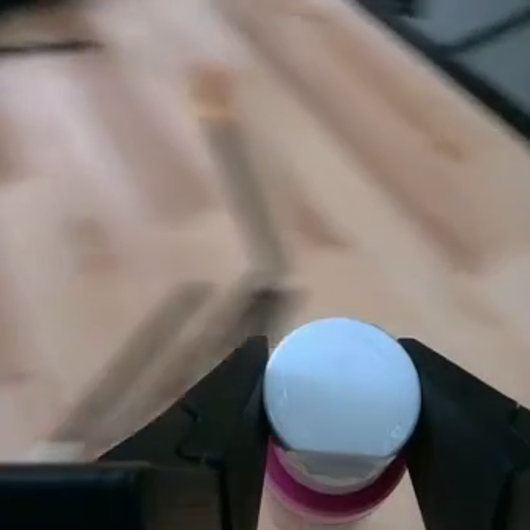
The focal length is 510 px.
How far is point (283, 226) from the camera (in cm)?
30.4
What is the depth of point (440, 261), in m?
0.282
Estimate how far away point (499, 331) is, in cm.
25.8
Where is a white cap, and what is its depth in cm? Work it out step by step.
Location: (341, 380)
Opposite edges: (273, 426), (417, 378)
Span in the image = √((417 - 273)² + (426 - 378)²) = 152 px
Physical span ≈ 2.7 cm
Depth = focal length · physical span / span in the image = 510 · 2.7 / 152 = 9.1 cm
